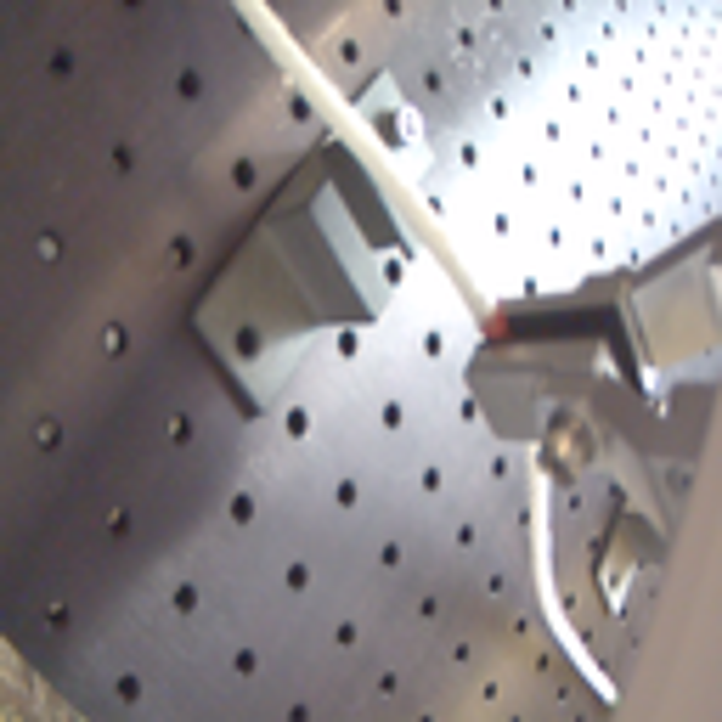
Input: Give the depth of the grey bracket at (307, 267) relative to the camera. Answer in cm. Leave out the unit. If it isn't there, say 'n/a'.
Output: 15.7
